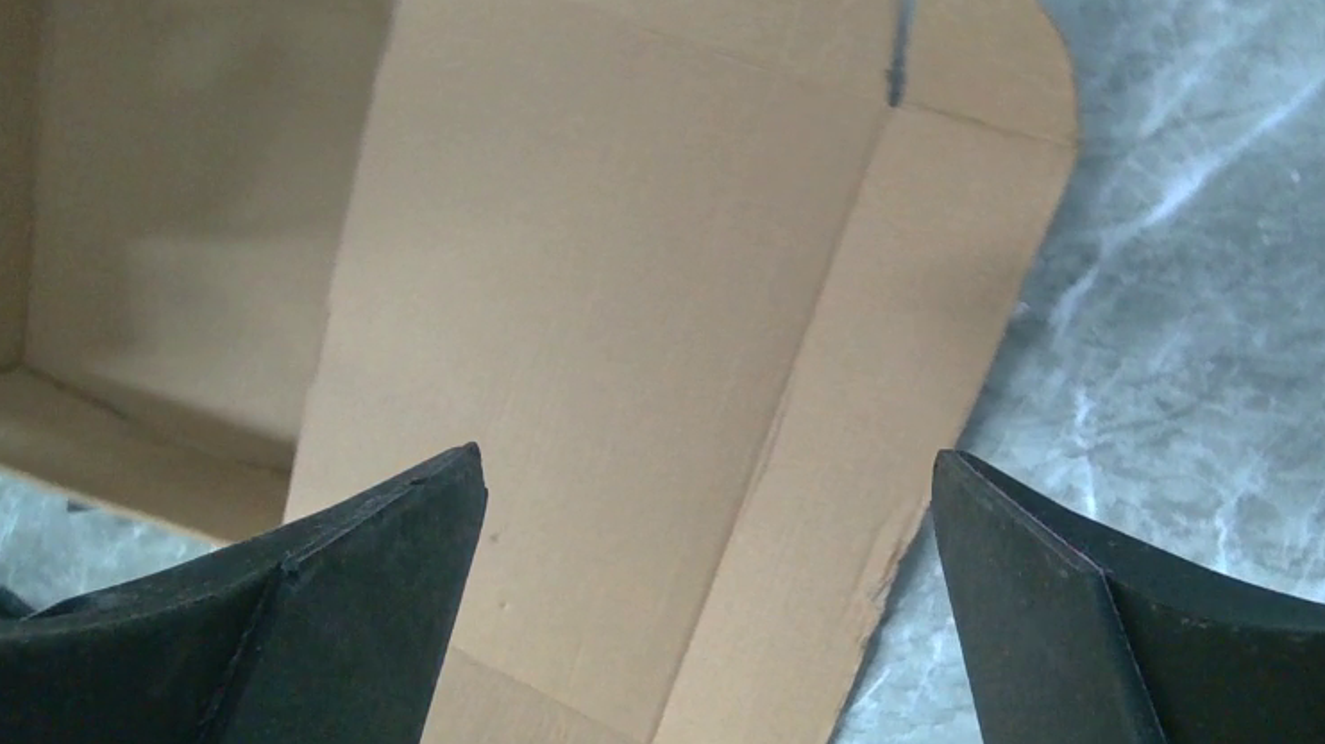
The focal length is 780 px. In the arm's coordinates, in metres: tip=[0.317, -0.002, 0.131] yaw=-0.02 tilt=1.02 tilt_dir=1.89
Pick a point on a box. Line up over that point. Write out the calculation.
Box: pixel (431, 197)
Going straight down, the gripper lands at: (893, 445)
Offset right in the image ≈ -0.146 m
Offset up in the image ≈ 0.086 m
Image right, in the arm's axes = (cos(yaw), sin(yaw)) = (cos(-0.02), sin(-0.02)) = (1.000, -0.020)
Image up, in the arm's axes = (-sin(yaw), cos(yaw)) = (0.020, 1.000)
Move = offset right × image right + offset up × image up = -0.146 × (1.000, -0.020) + 0.086 × (0.020, 1.000) = (-0.144, 0.089) m
Target = tip + move = (0.317, -0.002) + (-0.144, 0.089) = (0.173, 0.087) m
Length of the move = √((-0.144)² + 0.089²) = 0.169 m
Lined up before moving (within 0.02 m)? 0.169 ≥ 0.02, so no
